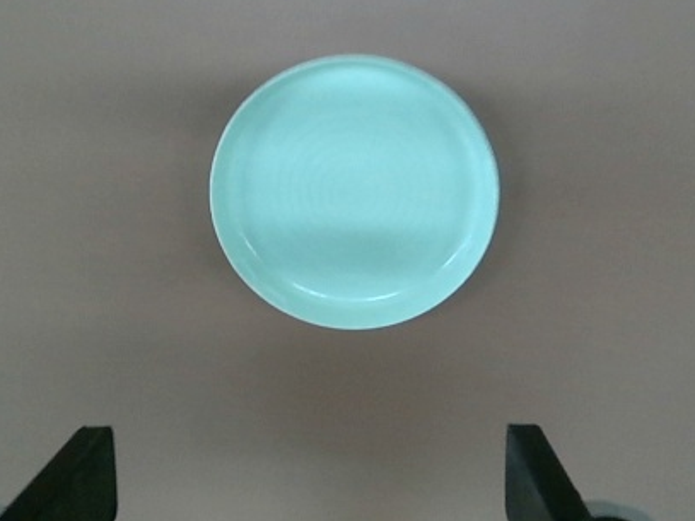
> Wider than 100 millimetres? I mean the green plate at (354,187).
Yes.
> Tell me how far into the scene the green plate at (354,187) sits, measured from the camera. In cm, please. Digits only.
43.9
